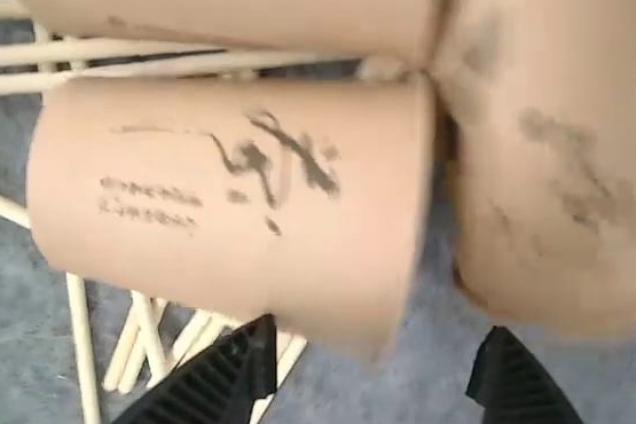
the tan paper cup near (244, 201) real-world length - 8.8 cm
